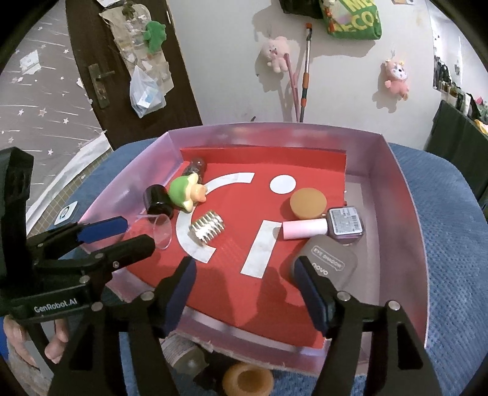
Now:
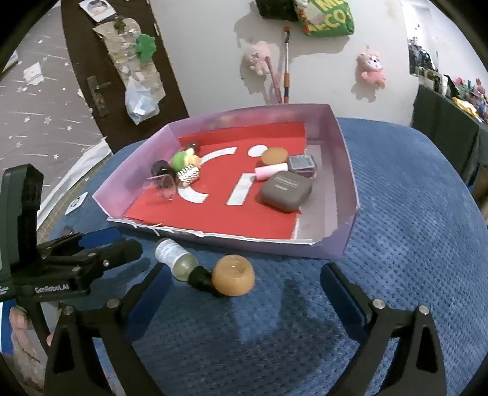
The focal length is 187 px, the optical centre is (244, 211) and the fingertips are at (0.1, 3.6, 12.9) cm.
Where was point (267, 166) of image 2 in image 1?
[298, 221]
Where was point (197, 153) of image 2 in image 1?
[202, 178]
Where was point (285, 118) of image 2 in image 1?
[321, 142]
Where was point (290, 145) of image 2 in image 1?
[326, 182]
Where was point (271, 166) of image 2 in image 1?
[304, 221]
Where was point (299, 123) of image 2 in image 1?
[339, 153]
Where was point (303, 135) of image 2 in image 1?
[342, 168]
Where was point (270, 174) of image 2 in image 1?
[302, 234]
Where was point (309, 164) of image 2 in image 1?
[355, 226]
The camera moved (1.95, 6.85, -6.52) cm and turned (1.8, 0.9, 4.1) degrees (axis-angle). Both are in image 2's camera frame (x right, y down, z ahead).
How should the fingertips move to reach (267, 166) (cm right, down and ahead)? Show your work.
Same point in image 1: (298, 221)
Lens distortion: small
Without the rotation = (298, 221) rotated by (-1.8, -0.9, -4.1) degrees = (296, 223)
Shift in y = 223 − 166 = 57 px
Pixels from centre = 223 − 211 = 12 px
Depth = (focal length × move down − pixels from centre × move ahead) / shift = (187 × 6.85 − 12 × (-6.52)) / 57 = (1280.95 − (-78.24)) / 57 = 1359.19 / 57 = 23.8 cm
Right of the camera ≈ 3.0 cm
Down from the camera ≈ -5.9 cm
From the fingertips = (right, down, depth) − fingertips = (3.0, -5.9, 23.8) − (0.1, 3.6, 12.9) = (2.9, -9.5, 10.9) cm
Between the fingers? no
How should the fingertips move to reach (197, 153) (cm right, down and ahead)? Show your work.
Same point in image 1: (202, 178)
Lens distortion: too large to triangulate
Estimated depth ≈ 32.7 cm
Right of the camera ≈ -8.7 cm
Down from the camera ≈ -10.7 cm
From the fingertips = (right, down, depth) − fingertips = (-8.7, -10.7, 32.7) − (0.1, 3.6, 12.9) = (-8.8, -14.3, 19.8) cm
Between the fingers? no
